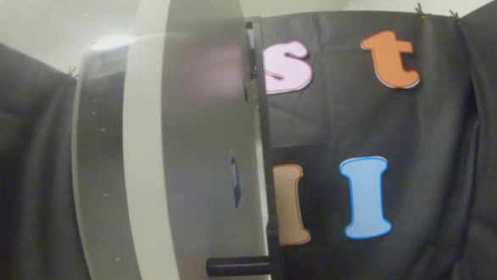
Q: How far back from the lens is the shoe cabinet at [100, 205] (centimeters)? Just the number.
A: 51.6
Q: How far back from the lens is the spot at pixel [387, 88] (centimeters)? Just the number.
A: 87.1
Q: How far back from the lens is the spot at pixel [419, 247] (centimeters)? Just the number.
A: 77.3
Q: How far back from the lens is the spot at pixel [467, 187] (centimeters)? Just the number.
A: 74.9
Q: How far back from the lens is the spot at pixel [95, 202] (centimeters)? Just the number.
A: 50.0
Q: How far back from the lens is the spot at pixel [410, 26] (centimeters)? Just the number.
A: 88.3
